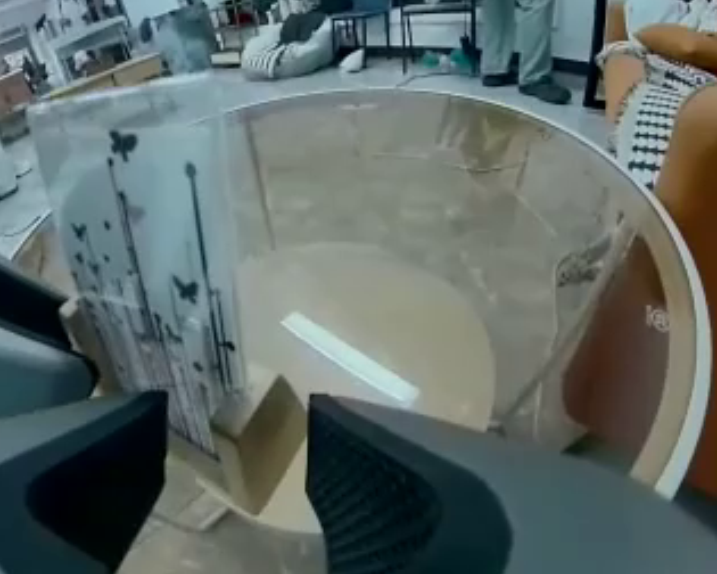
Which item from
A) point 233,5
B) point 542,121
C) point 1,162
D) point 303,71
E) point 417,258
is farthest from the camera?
point 233,5

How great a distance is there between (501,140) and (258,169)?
0.36m

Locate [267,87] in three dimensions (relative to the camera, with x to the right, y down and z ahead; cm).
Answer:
(-59.5, -145.7, 217.8)

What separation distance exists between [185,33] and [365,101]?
3.93 metres

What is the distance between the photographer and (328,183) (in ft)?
1.81

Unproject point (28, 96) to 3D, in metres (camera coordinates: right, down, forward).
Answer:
(-3.535, -2.071, 2.206)

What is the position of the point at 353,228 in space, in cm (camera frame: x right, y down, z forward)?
(-0.6, -9.8, 59.1)

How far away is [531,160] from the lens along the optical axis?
0.38 m

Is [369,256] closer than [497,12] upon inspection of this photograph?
Yes

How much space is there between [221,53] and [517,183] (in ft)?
13.06

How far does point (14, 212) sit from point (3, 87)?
2.73 metres

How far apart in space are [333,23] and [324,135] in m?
2.58

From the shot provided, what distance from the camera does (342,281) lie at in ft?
1.82

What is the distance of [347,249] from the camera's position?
1.965ft

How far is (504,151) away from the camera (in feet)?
1.34

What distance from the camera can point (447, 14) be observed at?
2.03 meters

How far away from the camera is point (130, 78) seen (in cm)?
166.8

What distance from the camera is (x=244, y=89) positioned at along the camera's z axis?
2.22 metres

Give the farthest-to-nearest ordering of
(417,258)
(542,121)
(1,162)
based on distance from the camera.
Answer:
1. (1,162)
2. (417,258)
3. (542,121)

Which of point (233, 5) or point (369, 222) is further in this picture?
point (233, 5)

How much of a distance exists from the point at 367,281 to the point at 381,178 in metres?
0.16

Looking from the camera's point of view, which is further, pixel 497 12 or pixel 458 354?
pixel 497 12

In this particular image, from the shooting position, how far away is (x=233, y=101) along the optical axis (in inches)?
79.55
